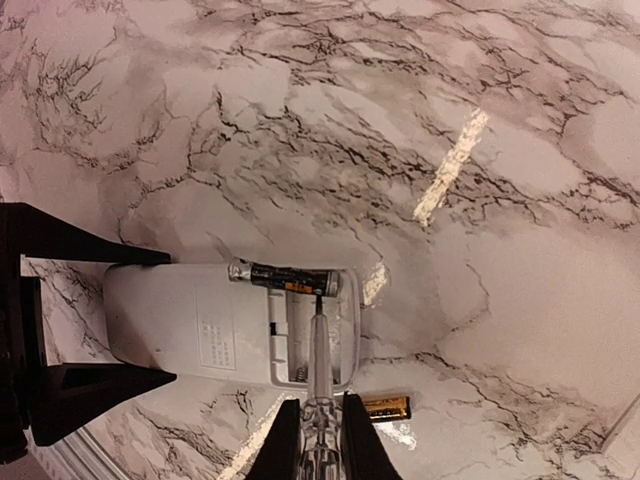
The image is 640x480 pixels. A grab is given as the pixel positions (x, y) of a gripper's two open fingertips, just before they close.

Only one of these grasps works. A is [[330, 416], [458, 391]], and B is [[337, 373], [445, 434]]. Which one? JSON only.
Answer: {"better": "A", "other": "blocked"}

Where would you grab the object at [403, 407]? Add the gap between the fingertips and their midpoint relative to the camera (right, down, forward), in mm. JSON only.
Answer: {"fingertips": [[389, 372], [394, 434]], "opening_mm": 31, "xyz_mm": [35, 73, 135]}

